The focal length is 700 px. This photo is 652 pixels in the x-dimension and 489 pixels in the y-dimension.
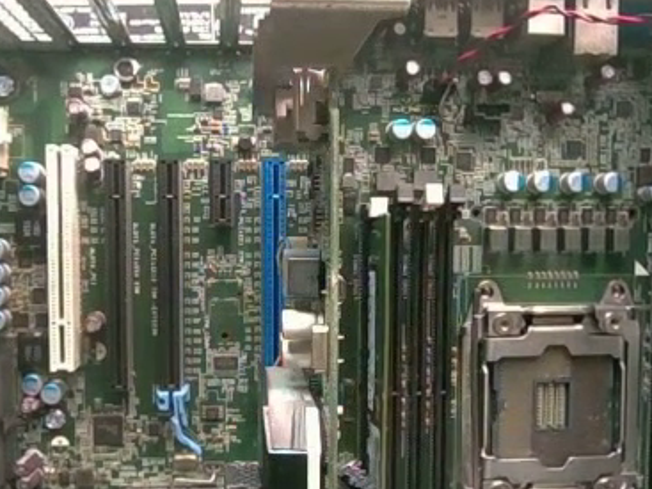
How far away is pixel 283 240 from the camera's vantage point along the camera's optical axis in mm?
276

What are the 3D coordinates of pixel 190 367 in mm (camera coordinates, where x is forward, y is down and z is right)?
(277, 49, -54)

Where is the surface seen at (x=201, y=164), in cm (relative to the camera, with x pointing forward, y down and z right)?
(27.6, -3.2, -5.0)

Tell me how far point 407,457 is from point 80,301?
147mm

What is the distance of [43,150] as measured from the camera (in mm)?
267

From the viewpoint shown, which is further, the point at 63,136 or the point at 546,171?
the point at 546,171

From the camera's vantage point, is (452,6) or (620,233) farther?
(620,233)

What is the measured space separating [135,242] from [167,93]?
6.0cm

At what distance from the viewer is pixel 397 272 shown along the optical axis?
28.5cm

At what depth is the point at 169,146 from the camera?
0.902 feet

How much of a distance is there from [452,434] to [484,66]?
0.15 metres

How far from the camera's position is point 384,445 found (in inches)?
11.13

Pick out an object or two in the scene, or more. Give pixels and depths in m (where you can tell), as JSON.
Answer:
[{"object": "motherboard", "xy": [176, 297], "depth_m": 0.273}, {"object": "bare processor socket", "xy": [544, 404], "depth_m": 0.296}, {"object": "gpu", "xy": [288, 473]}]

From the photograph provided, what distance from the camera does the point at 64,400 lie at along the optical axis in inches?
10.60

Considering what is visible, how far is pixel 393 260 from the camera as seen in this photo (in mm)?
284

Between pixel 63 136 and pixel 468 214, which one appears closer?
pixel 63 136

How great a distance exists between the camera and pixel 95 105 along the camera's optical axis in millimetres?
270

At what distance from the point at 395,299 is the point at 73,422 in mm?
138
